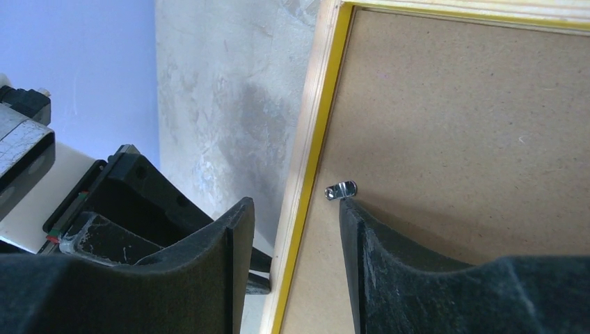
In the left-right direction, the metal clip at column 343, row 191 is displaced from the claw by 2.3cm to the right.
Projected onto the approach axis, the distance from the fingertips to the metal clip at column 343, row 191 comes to 0.8cm.
